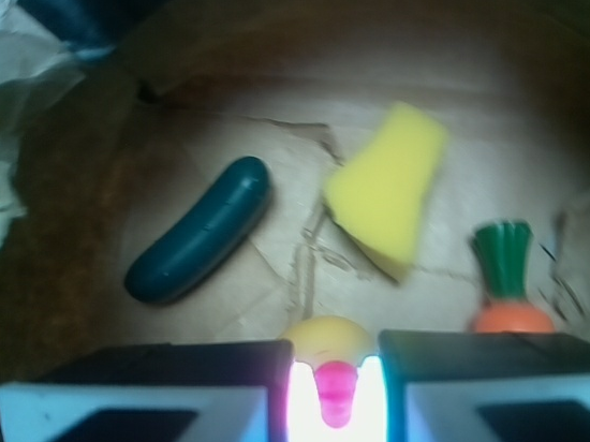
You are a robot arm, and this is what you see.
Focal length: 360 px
Operator: Is a rightward move in the image the correct choice for getting from the dark green cucumber-shaped toy to the yellow sponge?
Robot: Yes
Operator: Placing a thin print of this photo face up on a lightbox and looking down, which side would the dark green cucumber-shaped toy appear on: right or left?
Robot: Left
